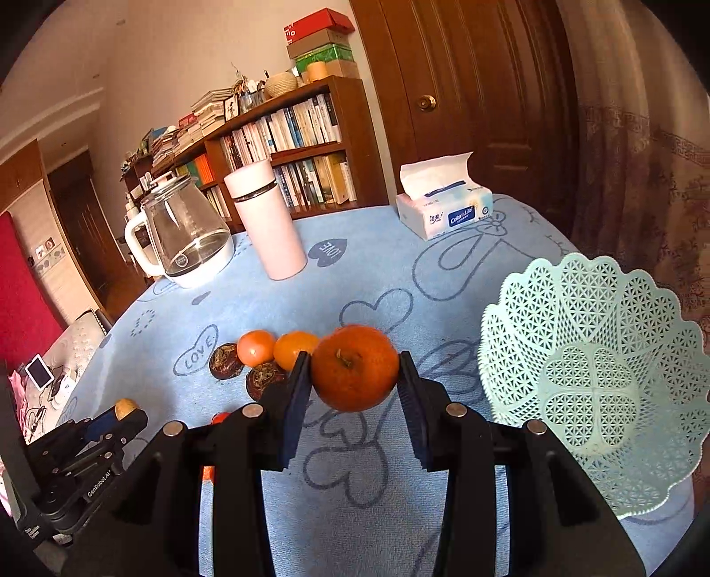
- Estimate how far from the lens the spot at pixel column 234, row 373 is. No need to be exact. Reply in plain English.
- Around 244 millimeters.
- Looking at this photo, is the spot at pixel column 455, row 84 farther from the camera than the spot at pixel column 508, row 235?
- yes
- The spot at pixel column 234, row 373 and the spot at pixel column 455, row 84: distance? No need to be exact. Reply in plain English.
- My estimate is 1113 millimeters.
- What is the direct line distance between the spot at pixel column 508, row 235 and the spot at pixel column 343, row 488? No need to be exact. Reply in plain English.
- approx 347 millimeters
